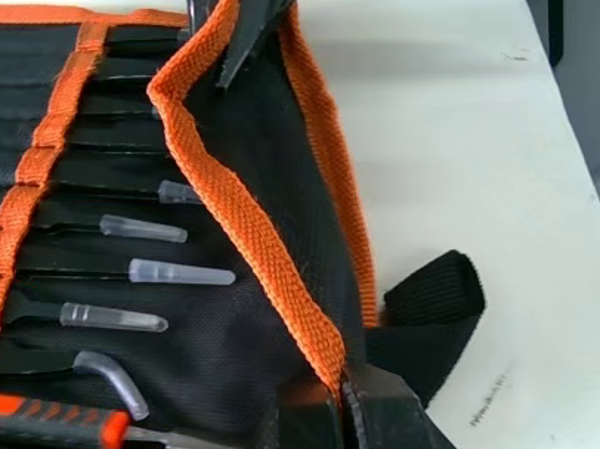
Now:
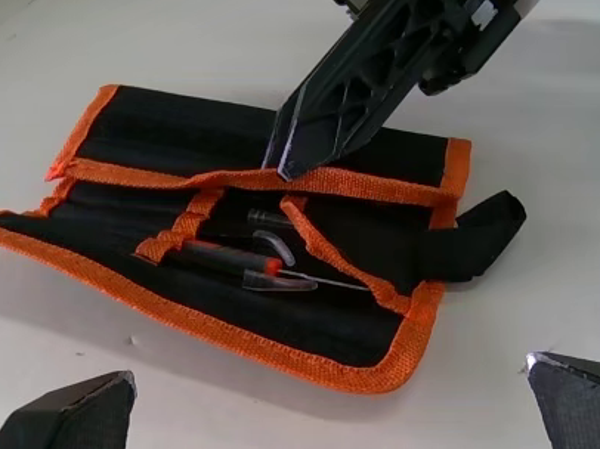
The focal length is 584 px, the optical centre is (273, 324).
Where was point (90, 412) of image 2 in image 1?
on the gripper
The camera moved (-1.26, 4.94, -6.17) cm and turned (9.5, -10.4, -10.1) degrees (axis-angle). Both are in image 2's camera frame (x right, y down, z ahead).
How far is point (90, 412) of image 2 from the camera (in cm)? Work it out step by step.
In image 1: it moves with the camera, so can't triangulate
Estimated depth: about 7.9 cm
